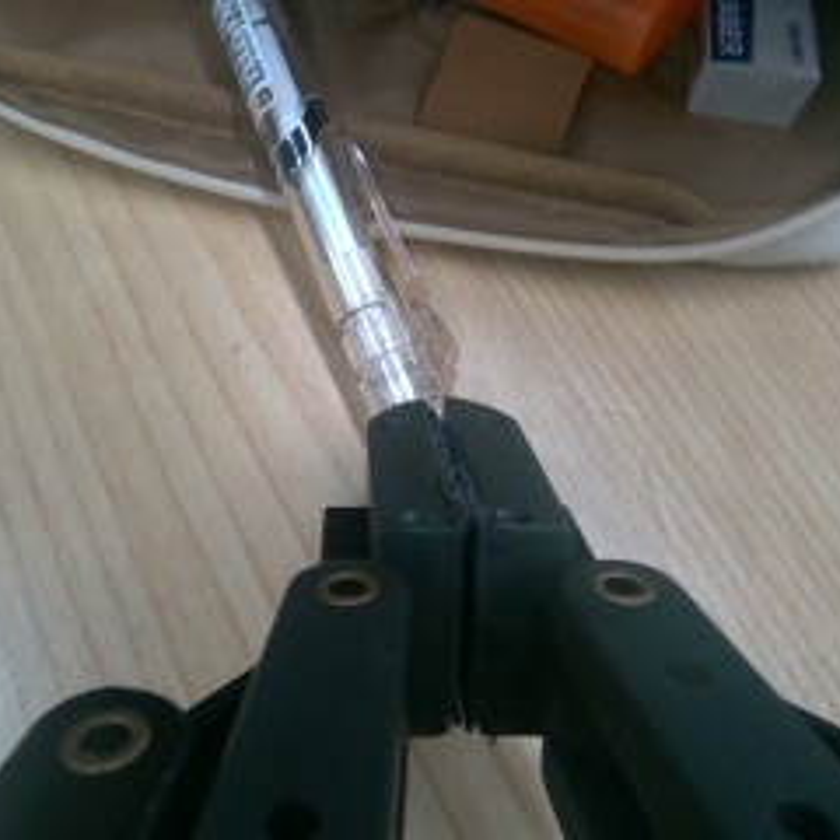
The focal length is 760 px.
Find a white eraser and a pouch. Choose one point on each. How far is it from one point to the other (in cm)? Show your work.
White eraser: pixel (754, 82), depth ≈ 12.8 cm
Pouch: pixel (666, 183), depth ≈ 13.2 cm
Difference in the image plane ≈ 2.1 cm
Depth difference = 13.2 - 12.8 = 0.4 cm
Total distance = √(difference in the image plane² + depth difference²) = √(2.1² + 0.4²) = 2.1 cm
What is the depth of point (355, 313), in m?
0.100
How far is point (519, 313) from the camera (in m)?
0.127
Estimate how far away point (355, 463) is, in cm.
11.7
